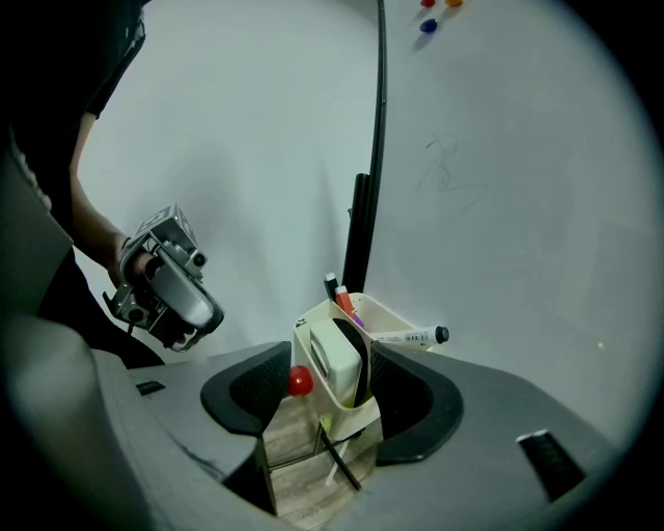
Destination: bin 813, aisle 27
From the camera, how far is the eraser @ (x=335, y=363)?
94 mm

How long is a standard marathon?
About 42.2 kilometres

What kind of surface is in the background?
A whiteboard

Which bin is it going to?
Bin 813

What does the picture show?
A gripper's two dark jaws are around a pale holder with markers and an eraser in front of a whiteboard, while a person on the left holds a metallic handheld device.

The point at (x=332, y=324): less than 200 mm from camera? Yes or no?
yes

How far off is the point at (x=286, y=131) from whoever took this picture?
483 mm

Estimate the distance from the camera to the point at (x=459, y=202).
105 mm

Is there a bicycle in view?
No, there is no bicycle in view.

